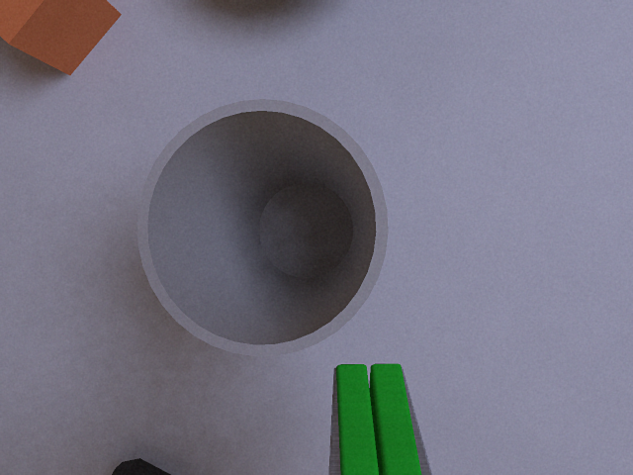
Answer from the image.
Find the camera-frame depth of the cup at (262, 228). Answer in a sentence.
Along the camera's viewing axis, the cup at (262, 228) is 203 mm out.
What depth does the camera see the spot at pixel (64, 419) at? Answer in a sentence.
The distance from the camera to the spot at pixel (64, 419) is 221 mm.
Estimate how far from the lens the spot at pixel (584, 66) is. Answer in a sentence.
Relative to the camera, the spot at pixel (584, 66) sits at a depth of 190 mm.
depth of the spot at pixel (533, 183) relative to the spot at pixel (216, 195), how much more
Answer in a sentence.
Along the optical axis, the spot at pixel (533, 183) lies beyond the spot at pixel (216, 195) by 34 mm.
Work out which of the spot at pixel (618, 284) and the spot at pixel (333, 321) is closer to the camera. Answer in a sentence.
Looking at the spot at pixel (618, 284) and the spot at pixel (333, 321), the camera sits closer to the spot at pixel (333, 321).
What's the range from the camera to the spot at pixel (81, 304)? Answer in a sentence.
In camera coordinates, the spot at pixel (81, 304) has a depth of 219 mm.
